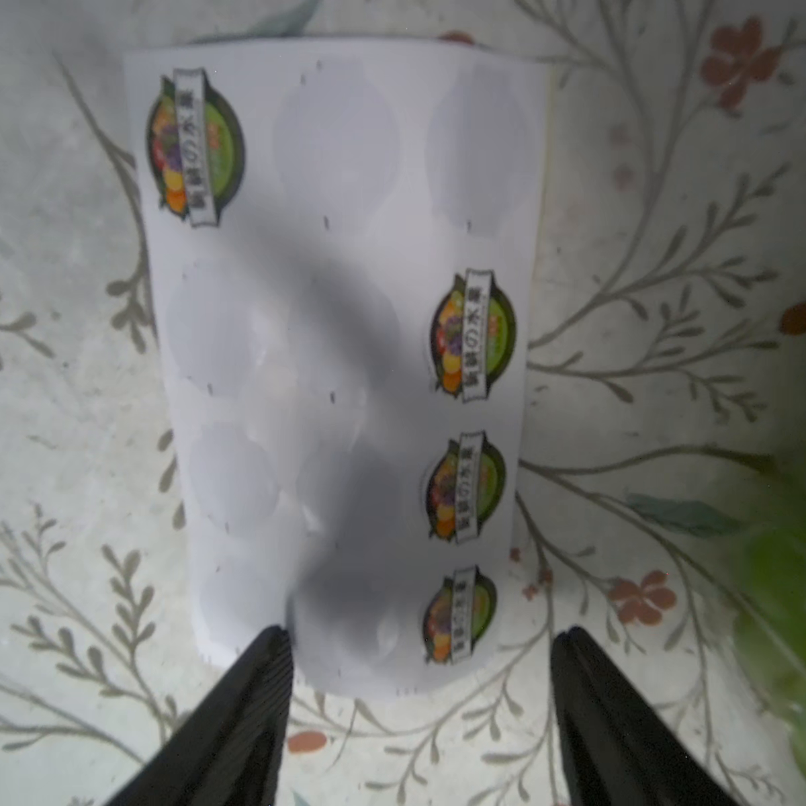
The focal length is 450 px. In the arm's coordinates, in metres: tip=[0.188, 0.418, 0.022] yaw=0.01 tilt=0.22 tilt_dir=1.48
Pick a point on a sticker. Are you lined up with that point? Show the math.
Sticker: at (196, 136)
Going straight down, the gripper lands at: (432, 645)
Error right in the picture ≈ -0.041 m
Error up in the picture ≈ 0.092 m
Picture right, in the arm's axes = (cos(yaw), sin(yaw)) = (cos(0.01), sin(0.01)) = (1.000, 0.010)
Picture up, in the arm's axes = (-sin(yaw), cos(yaw)) = (-0.010, 1.000)
Move = error right * picture right + error up * picture up = -0.041 * (1.000, 0.010) + 0.092 * (-0.010, 1.000) = (-0.042, 0.092) m
Target = tip + move = (0.188, 0.418) + (-0.042, 0.092) = (0.146, 0.510) m
Distance to move = sqrt((-0.042)^2 + 0.092^2) = 0.101 m
Lined up (within 0.02 m)? 0.101 >= 0.02, so no
